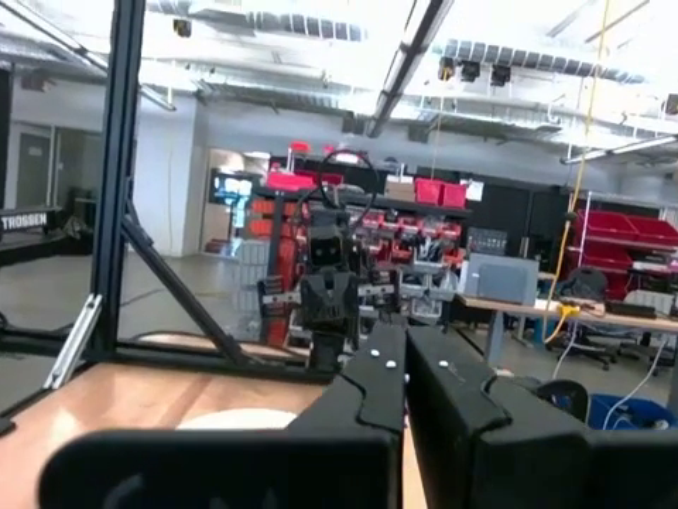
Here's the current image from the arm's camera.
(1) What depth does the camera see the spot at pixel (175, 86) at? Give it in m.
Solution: Approx. 4.788 meters.
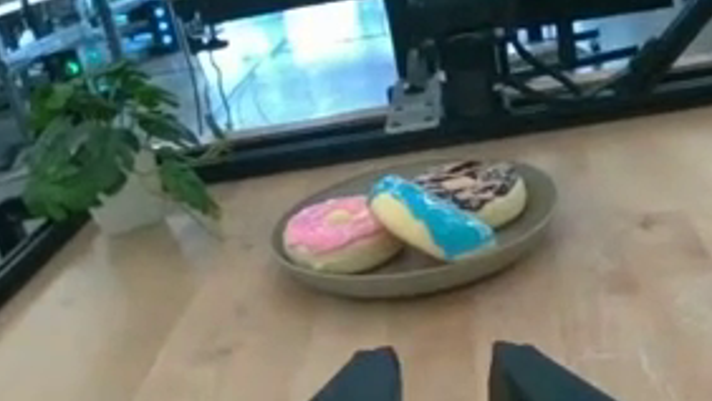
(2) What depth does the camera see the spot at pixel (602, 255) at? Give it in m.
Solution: Approx. 0.483 meters.
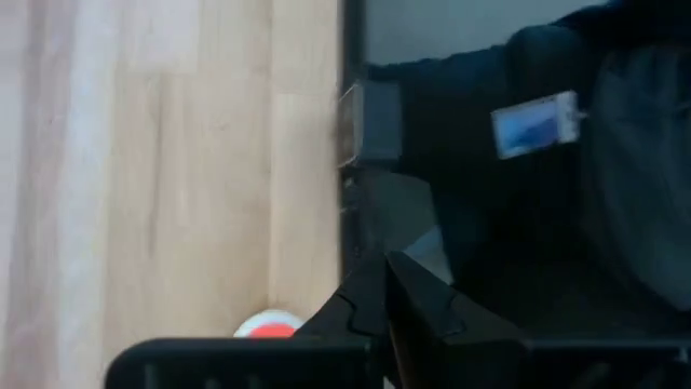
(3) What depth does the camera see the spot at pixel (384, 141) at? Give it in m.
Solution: Approx. 0.184 meters.
